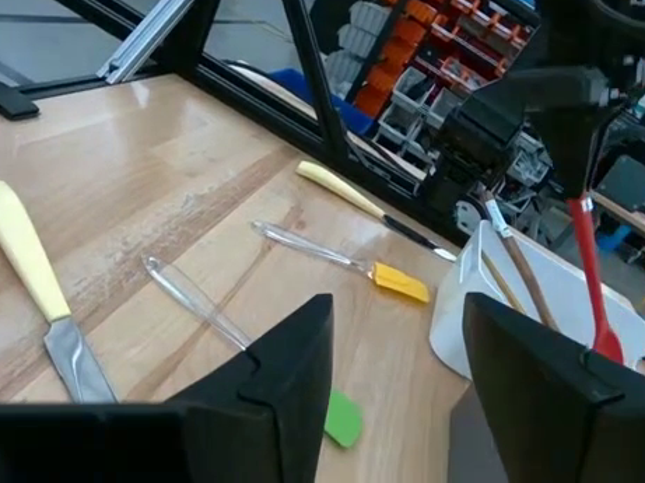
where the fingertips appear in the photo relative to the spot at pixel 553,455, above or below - above
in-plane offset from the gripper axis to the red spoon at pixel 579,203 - 16.3 cm to the right, 4.4 cm down
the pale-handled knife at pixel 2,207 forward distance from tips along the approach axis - 15.1 cm
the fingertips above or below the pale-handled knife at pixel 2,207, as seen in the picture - below
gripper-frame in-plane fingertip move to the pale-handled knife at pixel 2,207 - 21.3 cm to the left, 2.1 cm down
